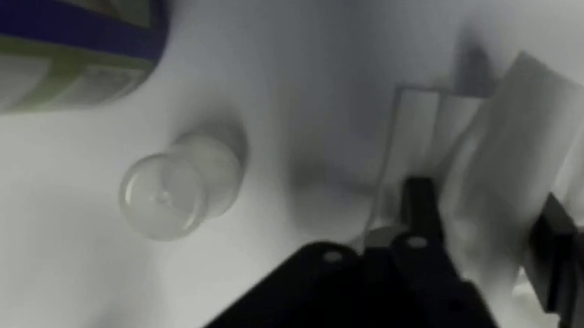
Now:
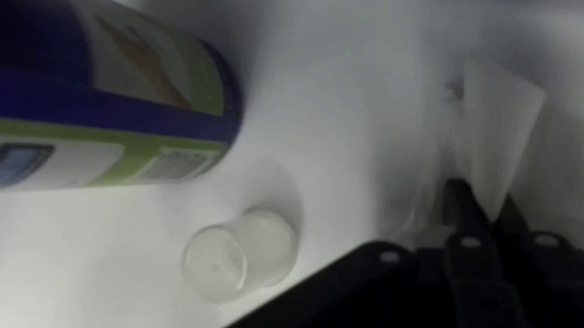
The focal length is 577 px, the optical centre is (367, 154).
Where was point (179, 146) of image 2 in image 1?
[107, 64]
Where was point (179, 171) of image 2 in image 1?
[103, 93]
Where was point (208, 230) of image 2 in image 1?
[150, 161]
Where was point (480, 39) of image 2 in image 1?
out of view
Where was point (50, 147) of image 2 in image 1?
out of view
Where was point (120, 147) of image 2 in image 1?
[45, 63]
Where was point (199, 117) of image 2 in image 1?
[128, 29]
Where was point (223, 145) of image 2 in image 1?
[149, 64]
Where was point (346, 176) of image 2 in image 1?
[294, 96]
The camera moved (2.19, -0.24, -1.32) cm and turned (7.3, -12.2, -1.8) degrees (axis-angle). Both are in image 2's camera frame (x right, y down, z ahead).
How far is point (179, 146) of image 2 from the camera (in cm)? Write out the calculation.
Match in image 1: (107, 64)
Lens distortion: small
Without the rotation = (107, 64) rotated by (-7.3, 12.2, 1.8) degrees = (248, 136)
Disparity in x = 248 − 179 = 69 px
Pixels from centre = 248 − 367 = -119 px
Depth = (focal length × move right − pixels from centre × move ahead) ÷ disparity = (577 × 2.19 − (-119) × (-1.32)) ÷ 69 = (1263.63 − 157.08) ÷ 69 = 1106.55 ÷ 69 = 16.0 cm
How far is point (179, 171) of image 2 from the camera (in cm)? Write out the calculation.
Match in image 1: (103, 93)
Lens distortion: small
Without the rotation = (103, 93) rotated by (-7.3, 12.2, 1.8) degrees = (242, 163)
Disparity in x = 242 − 179 = 63 px
Pixels from centre = 242 − 367 = -125 px
Depth = (focal length × move right − pixels from centre × move ahead) ÷ disparity = (577 × 2.19 − (-125) × (-1.32)) ÷ 63 = (1263.63 − 165) ÷ 63 = 1098.63 ÷ 63 = 17.4 cm
